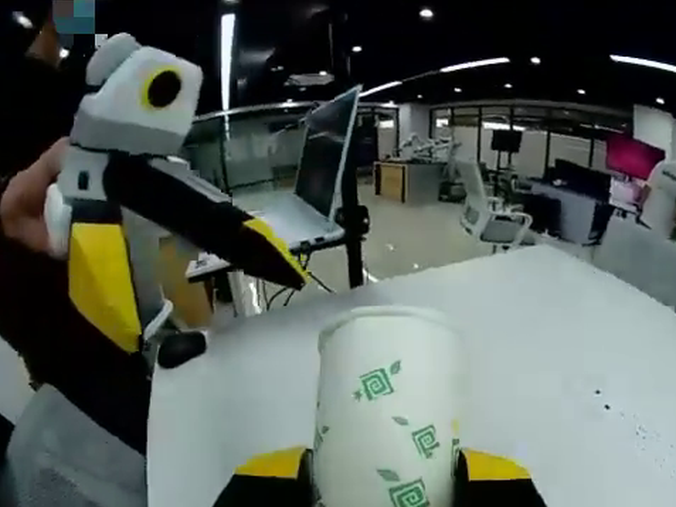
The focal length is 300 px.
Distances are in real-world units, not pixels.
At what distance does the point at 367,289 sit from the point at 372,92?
6097 mm

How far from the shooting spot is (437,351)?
0.093 m

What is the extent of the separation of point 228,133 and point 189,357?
591.8 cm

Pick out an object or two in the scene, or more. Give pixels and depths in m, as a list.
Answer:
- open laptop (309, 177): 0.650 m

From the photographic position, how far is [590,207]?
106.56 inches

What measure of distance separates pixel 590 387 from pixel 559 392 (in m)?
0.067

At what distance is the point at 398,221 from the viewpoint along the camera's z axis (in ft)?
12.836

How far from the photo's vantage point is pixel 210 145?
5.356 metres

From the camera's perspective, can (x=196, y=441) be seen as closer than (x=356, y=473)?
No

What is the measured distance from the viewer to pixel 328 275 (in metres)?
2.457

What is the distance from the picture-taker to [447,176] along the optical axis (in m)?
4.917

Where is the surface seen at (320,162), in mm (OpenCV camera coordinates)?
(-37, -182, 574)

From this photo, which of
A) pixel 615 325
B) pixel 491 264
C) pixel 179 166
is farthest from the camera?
pixel 491 264

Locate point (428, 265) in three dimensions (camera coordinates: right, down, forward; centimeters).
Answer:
(79.1, 9.6, 253.0)

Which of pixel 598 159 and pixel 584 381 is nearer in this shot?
pixel 584 381

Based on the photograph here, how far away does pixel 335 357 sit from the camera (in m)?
0.103

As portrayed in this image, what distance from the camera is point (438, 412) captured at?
0.080m

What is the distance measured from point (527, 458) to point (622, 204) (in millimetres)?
2768
